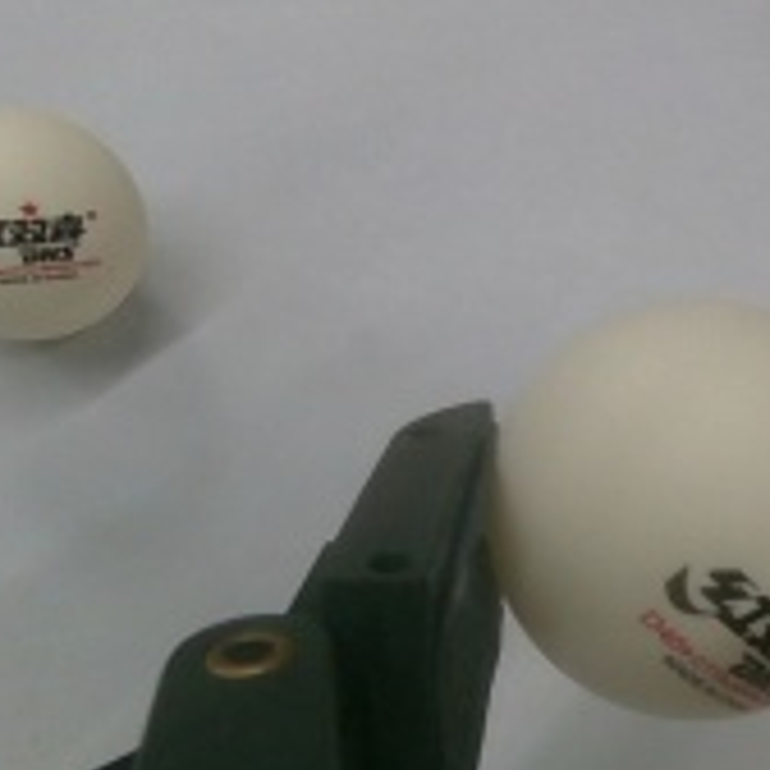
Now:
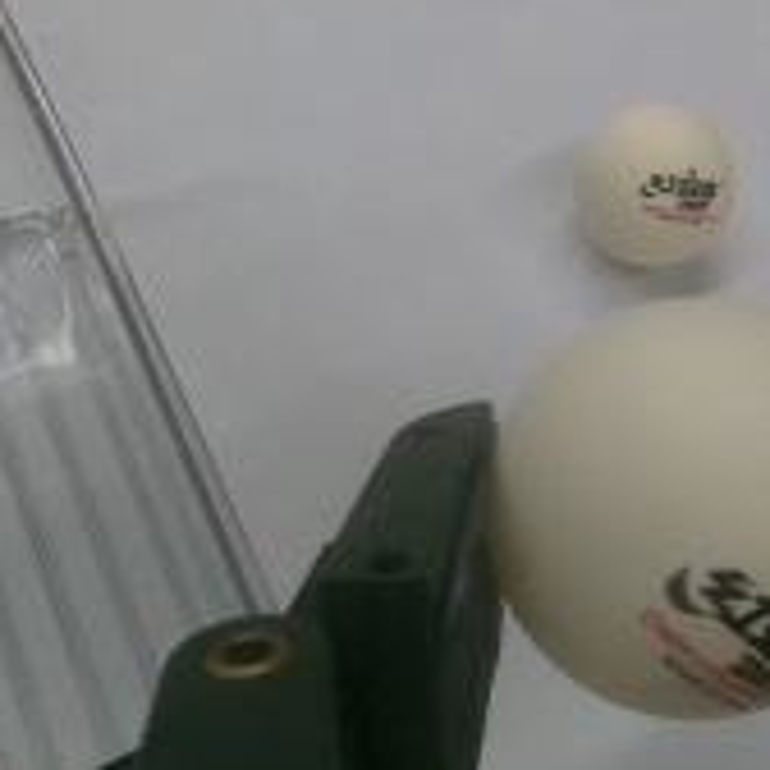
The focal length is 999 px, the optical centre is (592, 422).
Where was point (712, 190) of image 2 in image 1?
[75, 226]
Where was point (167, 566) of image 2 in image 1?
out of view
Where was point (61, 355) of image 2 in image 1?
out of view
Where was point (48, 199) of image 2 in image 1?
out of view
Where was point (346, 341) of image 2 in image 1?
out of view
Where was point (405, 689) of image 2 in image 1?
on the gripper
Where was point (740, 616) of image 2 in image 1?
on the gripper
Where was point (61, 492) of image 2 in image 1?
out of view
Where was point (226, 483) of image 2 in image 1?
out of view
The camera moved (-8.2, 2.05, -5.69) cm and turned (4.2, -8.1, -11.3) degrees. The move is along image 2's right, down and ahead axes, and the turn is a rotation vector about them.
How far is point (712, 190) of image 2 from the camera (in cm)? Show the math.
In image 1: (75, 226)
Lens distortion: small
With the camera's turn undone = (75, 226) rotated by (-4.2, 8.1, 11.3) degrees = (285, 233)
Parallax in x = 285 - 712 = -427 px
Pixels from centre = 285 - 592 = -307 px
Depth = (focal length × move right - pixels from centre × move ahead) / parallax = (999 × (-8.2) - (-307) × (-5.69)) / (-427) = (-8191.8 - 1746.83) / (-427) = -9938.63 / (-427) = 23.3 cm
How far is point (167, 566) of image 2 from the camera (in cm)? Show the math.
In image 1: out of view, so can't triangulate
Depth by eye ≈ 19.5 cm
